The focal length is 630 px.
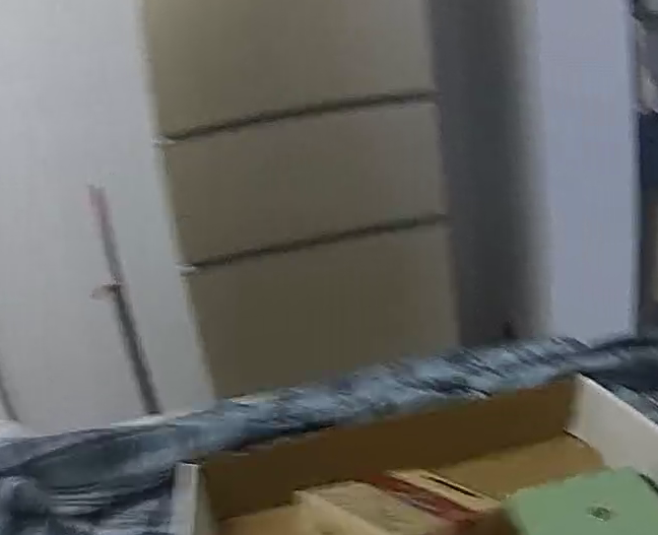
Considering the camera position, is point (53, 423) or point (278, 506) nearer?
point (278, 506)

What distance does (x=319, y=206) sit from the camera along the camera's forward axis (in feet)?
3.907

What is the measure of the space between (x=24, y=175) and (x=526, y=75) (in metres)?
1.283

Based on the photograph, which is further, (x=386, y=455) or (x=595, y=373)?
(x=595, y=373)

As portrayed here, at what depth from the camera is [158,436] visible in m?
0.392

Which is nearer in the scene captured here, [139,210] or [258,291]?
[258,291]

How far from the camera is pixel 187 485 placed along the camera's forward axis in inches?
11.90

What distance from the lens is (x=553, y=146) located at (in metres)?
1.295

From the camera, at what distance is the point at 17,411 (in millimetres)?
1669

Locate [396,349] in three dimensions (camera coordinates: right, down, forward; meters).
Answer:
(0.139, 0.169, 1.272)

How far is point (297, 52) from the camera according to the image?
112.3cm

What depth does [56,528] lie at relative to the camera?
0.335m

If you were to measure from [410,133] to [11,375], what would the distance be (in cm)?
128.9

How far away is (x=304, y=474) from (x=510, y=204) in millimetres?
1291

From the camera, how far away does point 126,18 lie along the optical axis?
1.517 meters

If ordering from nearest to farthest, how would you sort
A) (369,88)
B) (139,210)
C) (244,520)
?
1. (244,520)
2. (369,88)
3. (139,210)

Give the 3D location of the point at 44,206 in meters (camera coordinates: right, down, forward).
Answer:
(-0.778, -0.202, 1.584)

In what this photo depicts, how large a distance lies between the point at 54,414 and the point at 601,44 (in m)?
1.729

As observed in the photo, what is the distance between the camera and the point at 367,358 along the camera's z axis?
1269 mm

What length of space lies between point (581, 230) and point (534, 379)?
103.4cm

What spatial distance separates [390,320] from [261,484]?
941 millimetres

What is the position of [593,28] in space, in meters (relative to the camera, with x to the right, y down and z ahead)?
(0.550, -0.566, 1.246)

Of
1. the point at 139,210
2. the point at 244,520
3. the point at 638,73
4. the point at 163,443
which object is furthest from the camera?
the point at 139,210
